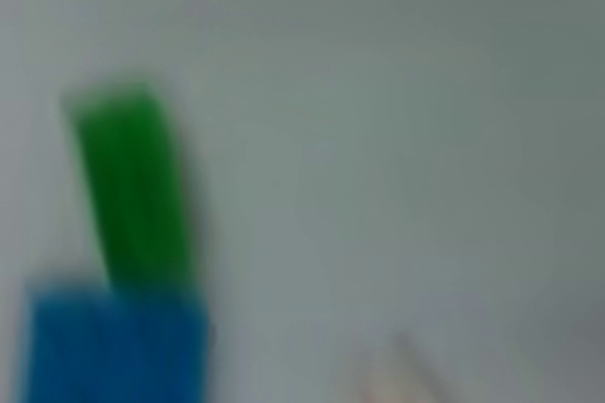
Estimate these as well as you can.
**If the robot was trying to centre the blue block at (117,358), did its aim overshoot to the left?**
no

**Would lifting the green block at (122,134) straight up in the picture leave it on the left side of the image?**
yes

